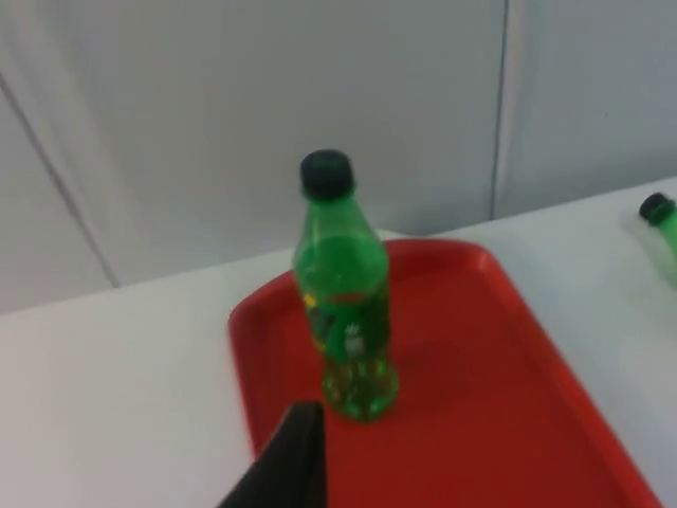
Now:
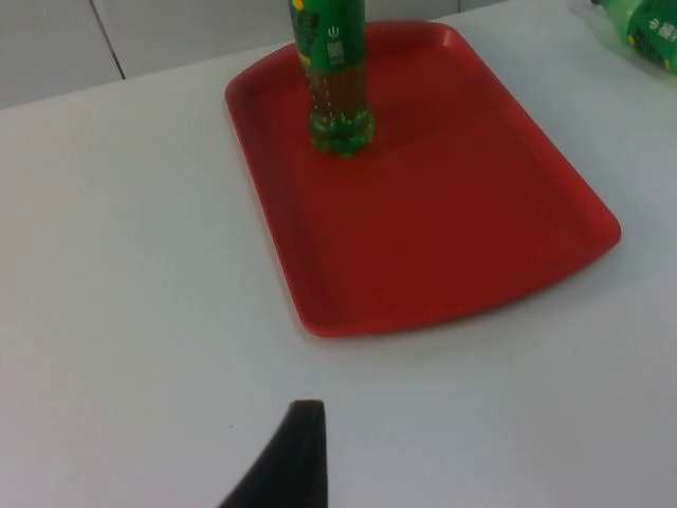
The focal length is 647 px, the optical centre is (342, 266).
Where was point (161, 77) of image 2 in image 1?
[161, 287]
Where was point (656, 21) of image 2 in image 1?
out of view
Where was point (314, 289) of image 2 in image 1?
out of view
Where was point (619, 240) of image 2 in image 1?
out of view
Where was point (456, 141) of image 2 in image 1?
[493, 410]
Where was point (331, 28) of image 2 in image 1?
[349, 324]
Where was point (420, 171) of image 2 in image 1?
[451, 455]
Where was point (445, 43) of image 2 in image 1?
[479, 267]
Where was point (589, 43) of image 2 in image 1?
[645, 274]
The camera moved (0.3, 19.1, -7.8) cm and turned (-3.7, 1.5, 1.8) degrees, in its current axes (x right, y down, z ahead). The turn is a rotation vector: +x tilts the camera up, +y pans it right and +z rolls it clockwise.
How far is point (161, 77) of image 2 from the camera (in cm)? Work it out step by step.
Same point in image 1: (161, 287)
Lens distortion: small
With the camera's turn undone = (161, 287) rotated by (3.7, -1.5, -1.8) degrees = (143, 251)
Disparity in y = 251 - 77 = 174 px
Pixels from centre = 251 - 266 = -15 px
Depth = (focal length * move down - pixels from centre * move ahead) / disparity = (647 * 19.1 - (-15) * (-7.8)) / 174 = (12357.7 - 117) / 174 = 12240.7 / 174 = 70.3 cm
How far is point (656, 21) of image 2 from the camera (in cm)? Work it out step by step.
Same point in image 1: out of view, so can't triangulate
Depth by eye: about 61.2 cm
